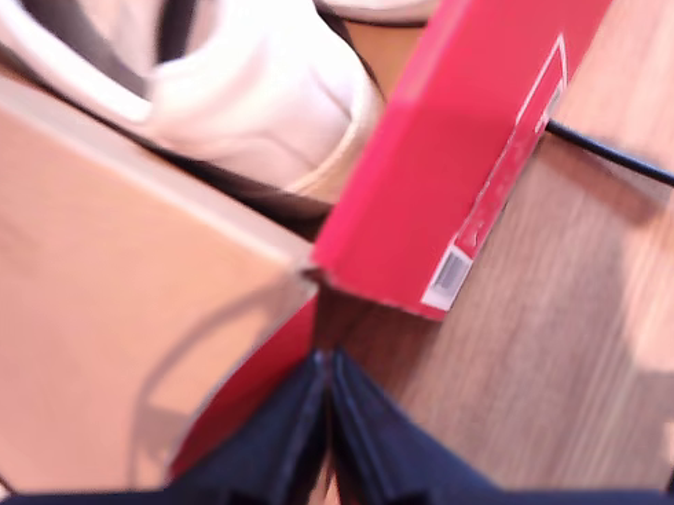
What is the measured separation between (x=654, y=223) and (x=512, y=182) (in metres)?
0.047

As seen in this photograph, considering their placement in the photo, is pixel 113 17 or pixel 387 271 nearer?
pixel 387 271

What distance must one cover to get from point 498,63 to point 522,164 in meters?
0.073

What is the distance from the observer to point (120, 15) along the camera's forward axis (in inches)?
9.22

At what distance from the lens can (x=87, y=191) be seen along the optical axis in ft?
0.526

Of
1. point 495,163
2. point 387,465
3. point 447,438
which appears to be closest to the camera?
point 387,465

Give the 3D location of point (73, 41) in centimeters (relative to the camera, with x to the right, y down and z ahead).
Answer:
(-10.4, -8.4, 24.1)

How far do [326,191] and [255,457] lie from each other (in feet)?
0.463

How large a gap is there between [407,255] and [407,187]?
0.98 inches

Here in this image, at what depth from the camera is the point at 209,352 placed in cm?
15.0

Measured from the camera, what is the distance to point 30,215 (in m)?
0.179

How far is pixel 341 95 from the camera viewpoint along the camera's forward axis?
7.96 inches

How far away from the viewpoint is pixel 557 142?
0.736 feet

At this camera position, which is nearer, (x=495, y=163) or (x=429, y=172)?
(x=429, y=172)

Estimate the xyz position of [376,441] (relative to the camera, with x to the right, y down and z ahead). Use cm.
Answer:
(0.6, 2.8, 9.2)

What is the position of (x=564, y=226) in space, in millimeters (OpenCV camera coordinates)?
(79, -9, 220)

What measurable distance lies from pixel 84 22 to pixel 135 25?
0.082 feet

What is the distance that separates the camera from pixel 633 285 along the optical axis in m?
0.210

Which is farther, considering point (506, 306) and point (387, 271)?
point (506, 306)

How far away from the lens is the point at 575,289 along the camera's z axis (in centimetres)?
21.6

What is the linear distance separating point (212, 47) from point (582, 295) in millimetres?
144

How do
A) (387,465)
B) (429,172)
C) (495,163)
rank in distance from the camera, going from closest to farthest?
1. (387,465)
2. (429,172)
3. (495,163)

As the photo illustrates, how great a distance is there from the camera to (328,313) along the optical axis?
24.8 cm
